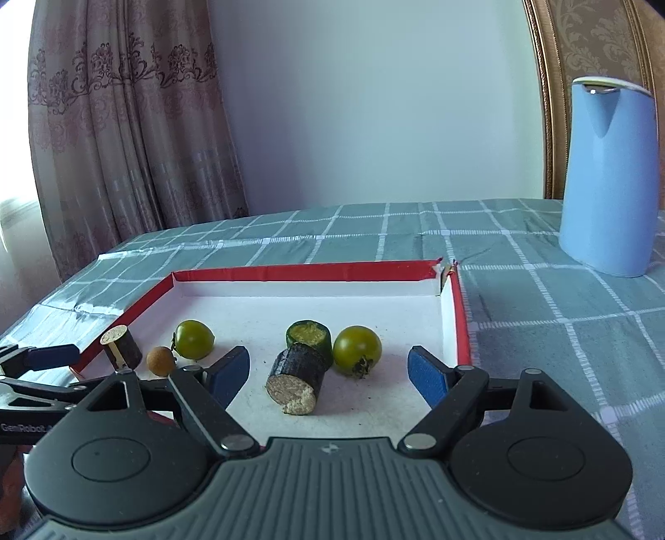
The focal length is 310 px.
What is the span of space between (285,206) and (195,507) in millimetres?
1339

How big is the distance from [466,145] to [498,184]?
164 millimetres

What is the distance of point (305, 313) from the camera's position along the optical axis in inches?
11.60

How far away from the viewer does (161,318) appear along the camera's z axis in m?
0.32

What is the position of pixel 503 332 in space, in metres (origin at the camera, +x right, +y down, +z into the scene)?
(0.144, 0.045, 0.225)

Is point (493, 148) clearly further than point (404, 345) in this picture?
Yes

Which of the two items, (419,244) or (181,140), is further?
(181,140)

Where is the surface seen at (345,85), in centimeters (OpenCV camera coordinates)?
(5.7, -67.9, 94.3)

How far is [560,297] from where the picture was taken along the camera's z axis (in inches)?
9.66

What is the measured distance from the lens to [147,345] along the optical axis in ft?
0.92

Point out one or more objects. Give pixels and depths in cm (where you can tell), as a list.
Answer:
- green cut chunk (310, 339): 22.0 cm
- blue jug (609, 175)

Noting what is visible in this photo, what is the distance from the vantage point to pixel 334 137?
3.494 ft

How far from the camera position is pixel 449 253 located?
14.23 inches

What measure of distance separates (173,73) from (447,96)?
3.468ft

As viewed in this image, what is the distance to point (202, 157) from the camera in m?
1.18

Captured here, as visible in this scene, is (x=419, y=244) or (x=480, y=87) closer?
(x=419, y=244)

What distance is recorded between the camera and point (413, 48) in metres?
0.78

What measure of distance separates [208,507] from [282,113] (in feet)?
4.20
